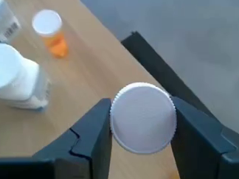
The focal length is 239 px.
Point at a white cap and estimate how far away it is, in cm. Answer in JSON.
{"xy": [141, 117], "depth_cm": 8.9}
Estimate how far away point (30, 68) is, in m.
0.20
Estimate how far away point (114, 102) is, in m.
0.09
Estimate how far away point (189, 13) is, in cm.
150.0
